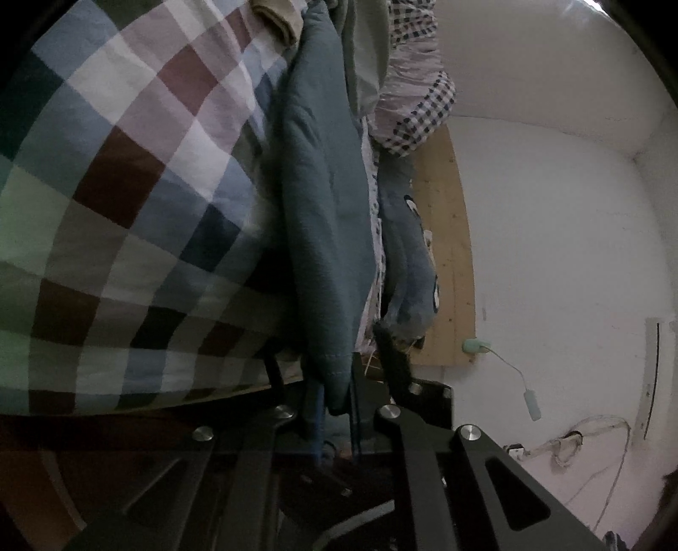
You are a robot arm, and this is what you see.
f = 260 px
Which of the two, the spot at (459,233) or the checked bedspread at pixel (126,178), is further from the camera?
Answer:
The spot at (459,233)
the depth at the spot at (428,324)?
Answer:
Around 82.0 centimetres
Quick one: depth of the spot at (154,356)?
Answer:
Around 10.4 centimetres
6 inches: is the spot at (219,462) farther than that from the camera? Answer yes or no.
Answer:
No
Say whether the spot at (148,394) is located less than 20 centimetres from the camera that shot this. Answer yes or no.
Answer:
Yes
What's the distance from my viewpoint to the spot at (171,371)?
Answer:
Around 11.8 centimetres
